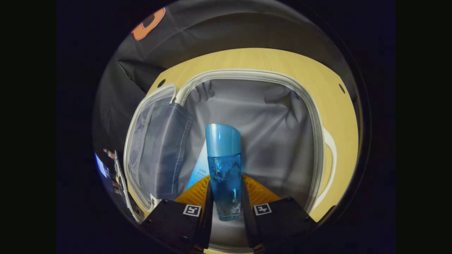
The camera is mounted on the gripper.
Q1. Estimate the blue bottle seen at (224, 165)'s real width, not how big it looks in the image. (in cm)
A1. 3.6 cm

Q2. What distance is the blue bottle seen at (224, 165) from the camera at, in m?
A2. 0.114 m

